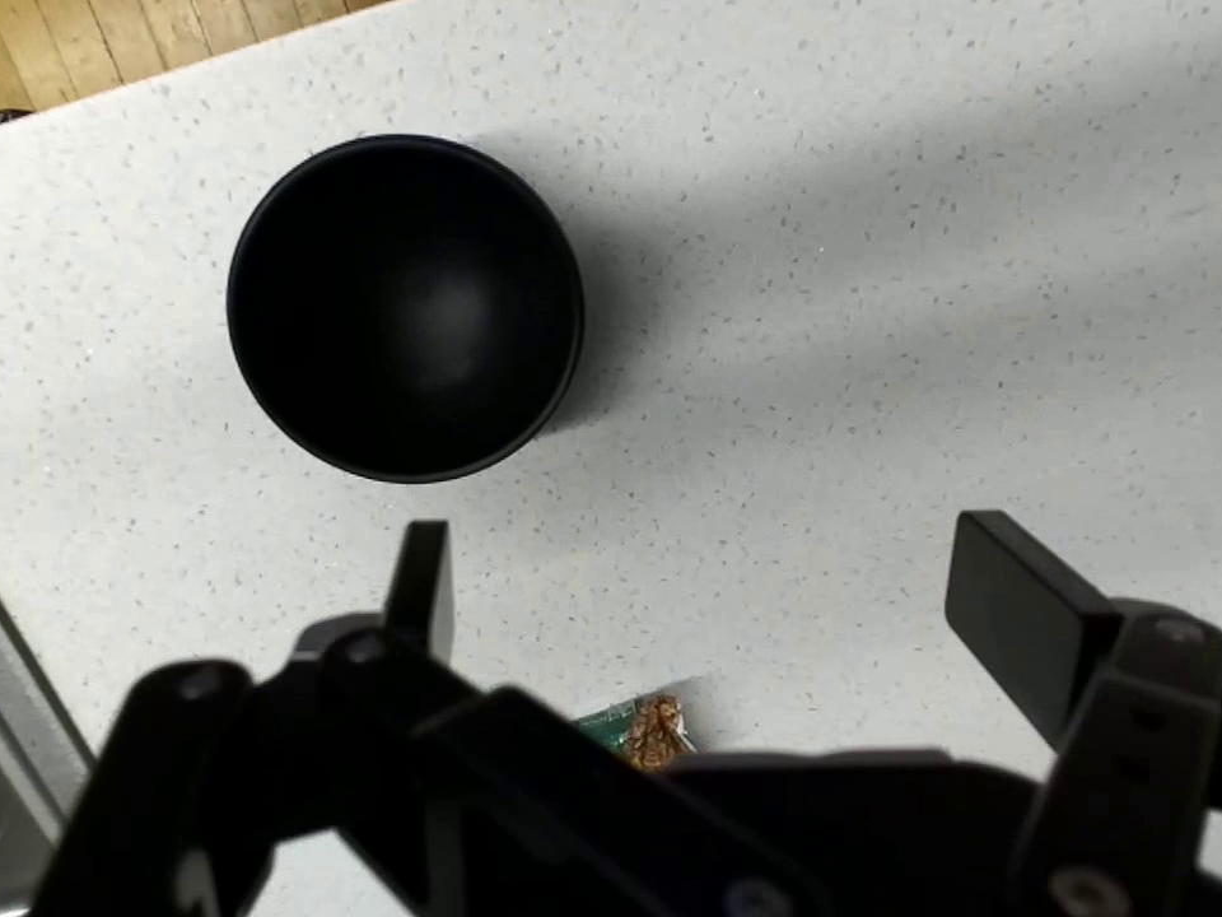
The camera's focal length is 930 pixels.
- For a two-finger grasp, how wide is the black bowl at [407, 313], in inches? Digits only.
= 5
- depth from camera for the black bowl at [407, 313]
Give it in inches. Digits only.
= 15
